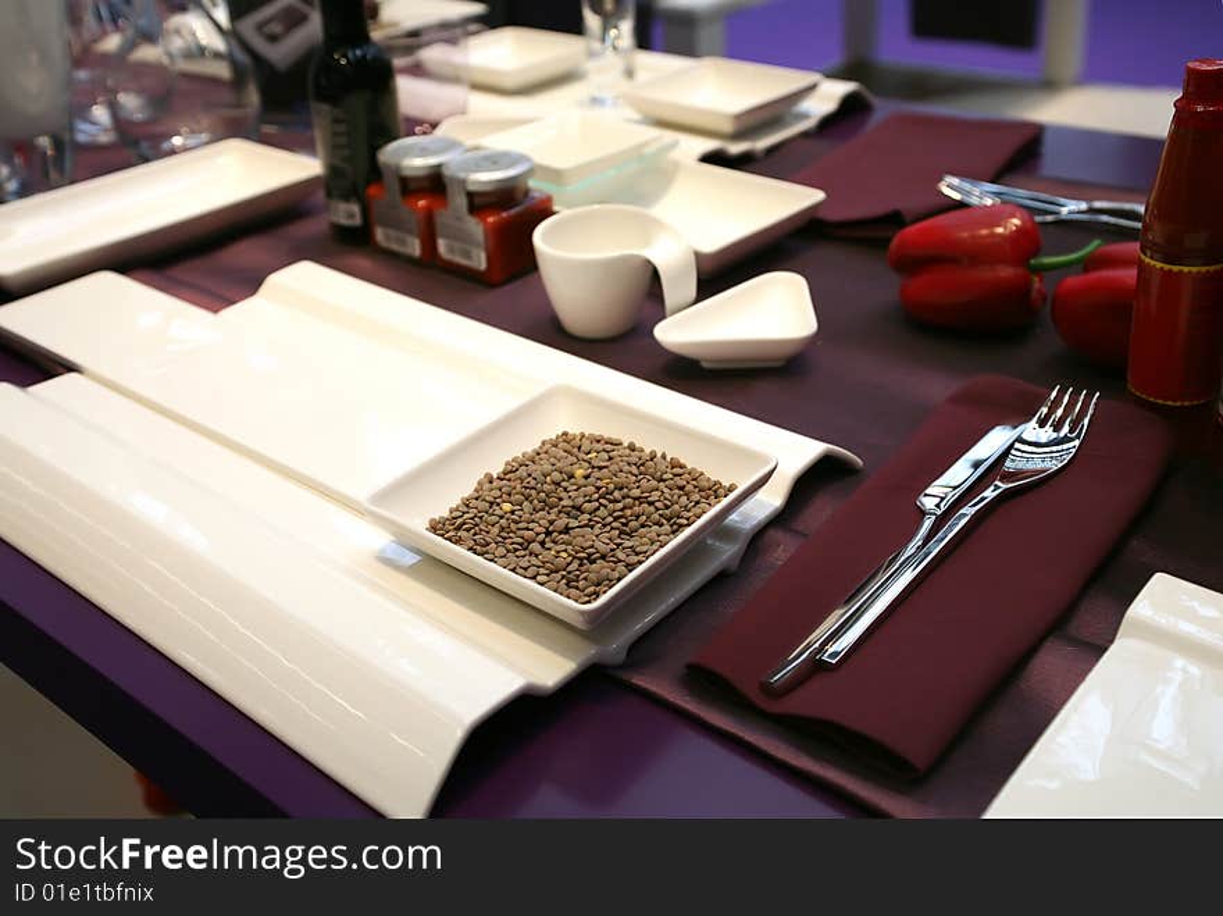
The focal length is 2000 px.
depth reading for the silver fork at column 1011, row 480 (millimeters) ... 846
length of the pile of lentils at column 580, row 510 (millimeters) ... 125
